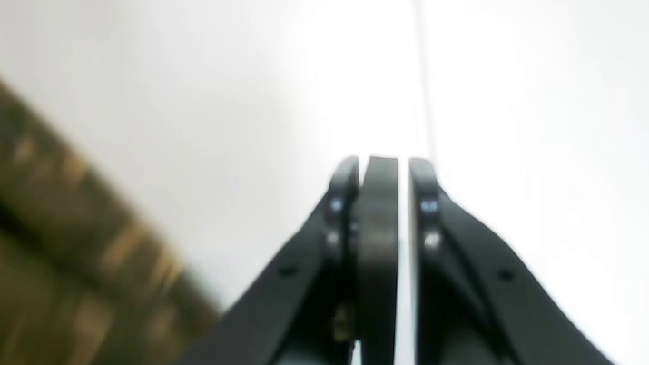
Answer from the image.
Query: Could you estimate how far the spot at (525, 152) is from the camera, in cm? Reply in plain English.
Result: The depth of the spot at (525, 152) is 20.6 cm.
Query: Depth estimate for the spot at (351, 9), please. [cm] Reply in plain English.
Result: The camera is separated from the spot at (351, 9) by 21.5 cm.
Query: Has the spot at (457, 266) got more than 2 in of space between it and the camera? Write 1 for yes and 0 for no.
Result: 1
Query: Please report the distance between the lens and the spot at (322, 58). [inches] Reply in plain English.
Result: The range from the camera to the spot at (322, 58) is 8.5 in.
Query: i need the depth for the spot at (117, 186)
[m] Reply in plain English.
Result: Measured from the camera, the spot at (117, 186) is 0.224 m away.
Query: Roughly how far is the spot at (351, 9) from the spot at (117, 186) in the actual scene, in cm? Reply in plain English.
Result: As the crow flies, the spot at (351, 9) to the spot at (117, 186) is 12.3 cm.
